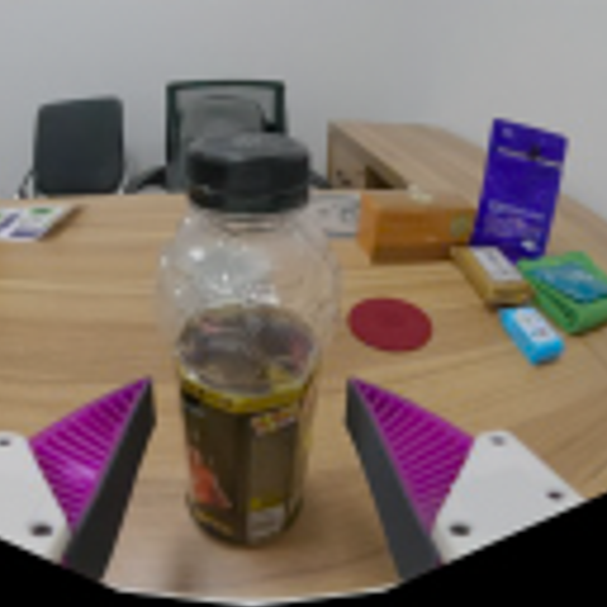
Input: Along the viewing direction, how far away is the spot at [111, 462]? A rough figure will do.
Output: 98 mm
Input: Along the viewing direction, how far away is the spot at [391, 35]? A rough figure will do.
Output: 1522 mm
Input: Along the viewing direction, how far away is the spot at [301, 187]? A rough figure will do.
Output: 129 mm
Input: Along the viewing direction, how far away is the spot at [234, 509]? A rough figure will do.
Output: 198 mm
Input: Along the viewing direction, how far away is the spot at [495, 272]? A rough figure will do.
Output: 466 mm
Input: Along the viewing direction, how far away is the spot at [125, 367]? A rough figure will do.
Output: 347 mm
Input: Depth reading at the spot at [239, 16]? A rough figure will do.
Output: 1367 mm
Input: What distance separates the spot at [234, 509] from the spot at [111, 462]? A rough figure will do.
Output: 121 mm
